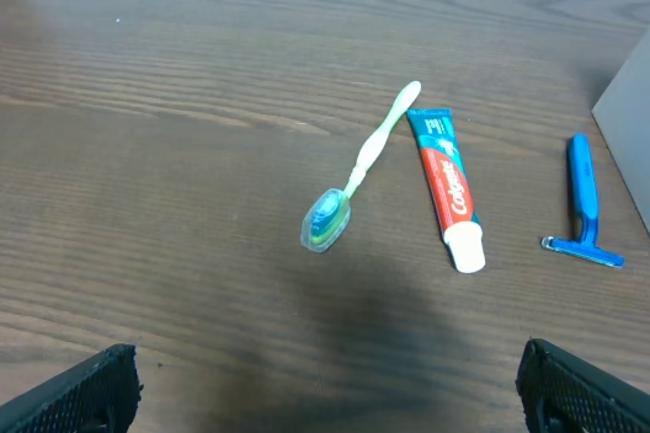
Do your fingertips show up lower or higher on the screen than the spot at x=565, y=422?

higher

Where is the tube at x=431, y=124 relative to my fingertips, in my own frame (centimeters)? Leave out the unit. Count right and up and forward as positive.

[+8, +1, +22]

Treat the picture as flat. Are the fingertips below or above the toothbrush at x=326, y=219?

below

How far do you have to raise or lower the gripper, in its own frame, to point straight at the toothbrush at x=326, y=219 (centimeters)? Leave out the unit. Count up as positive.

-3

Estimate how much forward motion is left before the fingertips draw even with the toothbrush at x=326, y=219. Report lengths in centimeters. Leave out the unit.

14

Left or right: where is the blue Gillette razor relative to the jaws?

right

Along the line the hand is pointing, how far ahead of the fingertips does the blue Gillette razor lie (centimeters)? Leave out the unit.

13

